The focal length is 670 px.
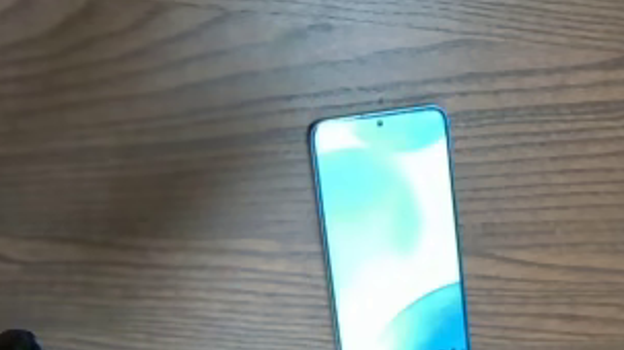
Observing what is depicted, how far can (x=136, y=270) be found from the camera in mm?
364

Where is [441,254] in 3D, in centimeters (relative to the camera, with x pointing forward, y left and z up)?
(37.4, -7.4, -4.4)

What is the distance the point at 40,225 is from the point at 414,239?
0.641 ft

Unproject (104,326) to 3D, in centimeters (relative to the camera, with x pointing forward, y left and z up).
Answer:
(36.8, 10.8, -7.9)

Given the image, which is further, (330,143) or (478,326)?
(478,326)

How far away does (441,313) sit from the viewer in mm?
381

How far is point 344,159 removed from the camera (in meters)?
0.357

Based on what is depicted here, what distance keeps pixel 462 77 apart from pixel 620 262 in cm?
15.6

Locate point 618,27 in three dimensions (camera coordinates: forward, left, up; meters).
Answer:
(0.373, -0.180, 0.086)

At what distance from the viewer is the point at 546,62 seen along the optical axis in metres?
0.371

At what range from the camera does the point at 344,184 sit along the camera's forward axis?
1.182 ft

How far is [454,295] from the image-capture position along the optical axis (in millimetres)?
380

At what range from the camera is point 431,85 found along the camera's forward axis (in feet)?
1.196

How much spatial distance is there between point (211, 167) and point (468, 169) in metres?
0.143

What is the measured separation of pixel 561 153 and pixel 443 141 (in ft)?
0.252

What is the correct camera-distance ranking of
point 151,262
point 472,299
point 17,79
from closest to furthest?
1. point 17,79
2. point 151,262
3. point 472,299

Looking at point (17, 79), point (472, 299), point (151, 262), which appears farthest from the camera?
point (472, 299)

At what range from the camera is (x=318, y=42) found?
0.353 meters

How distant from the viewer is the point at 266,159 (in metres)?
0.361

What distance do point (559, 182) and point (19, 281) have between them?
0.982 ft

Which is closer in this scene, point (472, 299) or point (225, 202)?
point (225, 202)

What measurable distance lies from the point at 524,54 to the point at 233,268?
0.658ft

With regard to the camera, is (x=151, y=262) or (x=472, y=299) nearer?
(x=151, y=262)
